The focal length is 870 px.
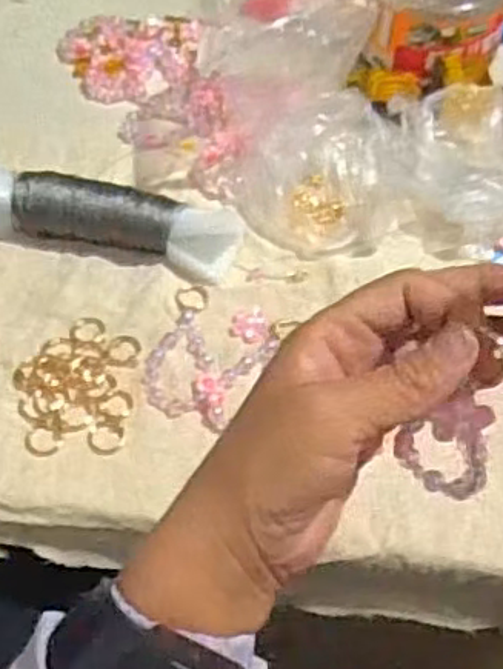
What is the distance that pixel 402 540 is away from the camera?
0.48 meters

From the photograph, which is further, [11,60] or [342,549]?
[11,60]

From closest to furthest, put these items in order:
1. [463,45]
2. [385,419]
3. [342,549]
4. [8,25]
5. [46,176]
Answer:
[385,419], [342,549], [46,176], [463,45], [8,25]

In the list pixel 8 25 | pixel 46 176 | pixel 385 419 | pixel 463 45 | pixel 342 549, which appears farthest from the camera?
pixel 8 25

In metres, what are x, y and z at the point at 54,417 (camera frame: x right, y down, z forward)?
(-0.120, 0.051, 0.523)

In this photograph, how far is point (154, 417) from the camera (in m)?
0.52

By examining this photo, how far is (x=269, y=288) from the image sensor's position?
1.936 ft

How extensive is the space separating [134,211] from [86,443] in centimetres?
16.2

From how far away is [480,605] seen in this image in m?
0.50

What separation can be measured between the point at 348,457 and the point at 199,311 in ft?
0.95

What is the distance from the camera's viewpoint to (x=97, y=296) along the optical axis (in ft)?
1.90

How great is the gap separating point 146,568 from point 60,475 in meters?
0.21

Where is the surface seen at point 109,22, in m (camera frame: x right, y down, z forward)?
(-0.118, -0.259, 0.740)

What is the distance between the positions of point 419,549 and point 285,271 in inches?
8.38

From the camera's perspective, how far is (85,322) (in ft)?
1.85

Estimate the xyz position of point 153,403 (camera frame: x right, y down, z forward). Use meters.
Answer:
(-0.060, 0.043, 0.529)

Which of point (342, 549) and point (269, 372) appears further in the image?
point (342, 549)

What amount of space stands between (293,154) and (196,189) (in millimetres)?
78

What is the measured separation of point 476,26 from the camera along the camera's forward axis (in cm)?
68.1

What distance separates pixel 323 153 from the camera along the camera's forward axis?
63.0 cm

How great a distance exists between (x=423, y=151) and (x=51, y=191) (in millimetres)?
262

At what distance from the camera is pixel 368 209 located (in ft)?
2.03

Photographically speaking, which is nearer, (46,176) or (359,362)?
(359,362)
